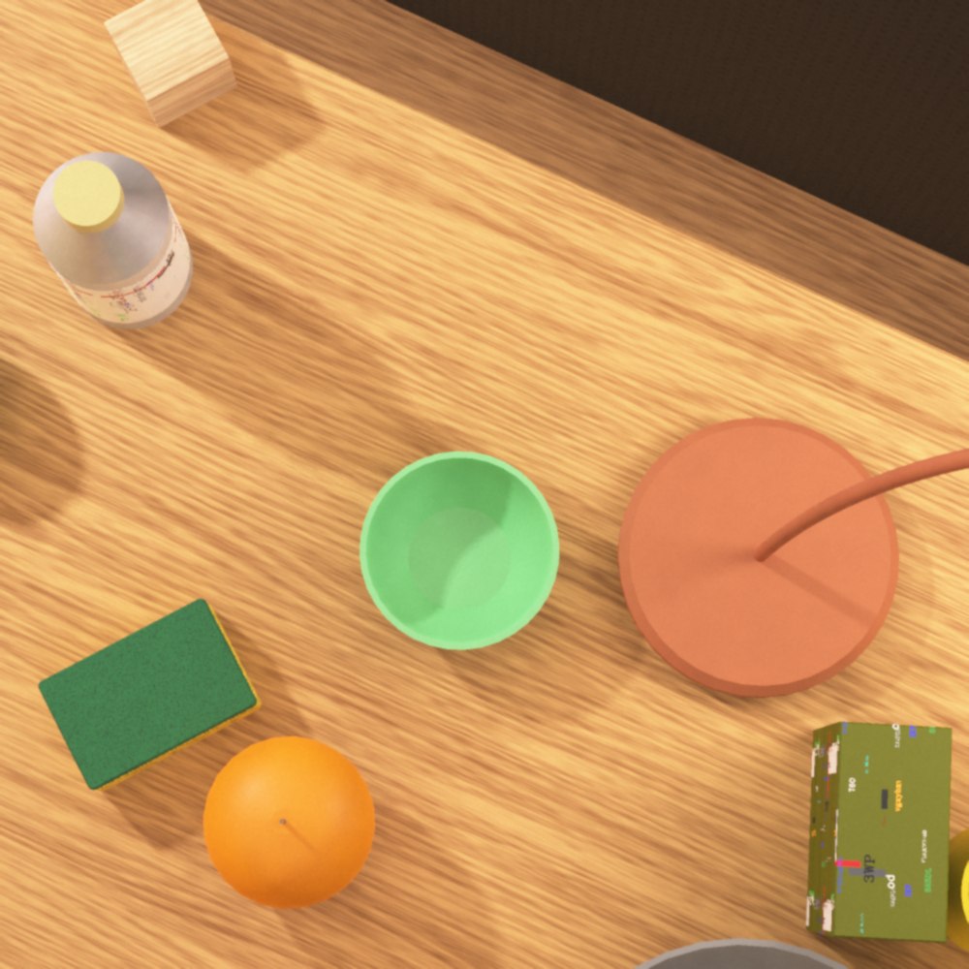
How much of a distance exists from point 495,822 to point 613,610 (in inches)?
4.68

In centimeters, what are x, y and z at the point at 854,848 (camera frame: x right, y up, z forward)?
(16.7, -16.4, 108.1)

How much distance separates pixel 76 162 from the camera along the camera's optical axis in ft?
3.631

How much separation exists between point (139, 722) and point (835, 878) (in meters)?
0.335

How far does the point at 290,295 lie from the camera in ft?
3.954

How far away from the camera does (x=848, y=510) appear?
117.3cm

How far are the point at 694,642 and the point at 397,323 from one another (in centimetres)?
21.9

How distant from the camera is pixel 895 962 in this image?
1.158m

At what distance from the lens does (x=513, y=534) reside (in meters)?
1.181

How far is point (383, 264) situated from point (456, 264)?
37 mm

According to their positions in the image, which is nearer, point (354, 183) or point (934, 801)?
point (934, 801)

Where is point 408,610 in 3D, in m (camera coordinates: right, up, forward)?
(-0.037, -0.062, 1.167)

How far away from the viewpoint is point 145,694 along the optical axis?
1.143 metres

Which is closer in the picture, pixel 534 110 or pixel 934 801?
pixel 934 801

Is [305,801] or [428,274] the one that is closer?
[305,801]

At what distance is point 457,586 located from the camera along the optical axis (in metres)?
1.180

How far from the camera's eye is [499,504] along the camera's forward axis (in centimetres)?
118.0

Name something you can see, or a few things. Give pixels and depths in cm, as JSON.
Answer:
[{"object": "bowl", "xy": [459, 550], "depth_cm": 118.3}, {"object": "bottle", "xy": [113, 239], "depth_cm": 108.8}]
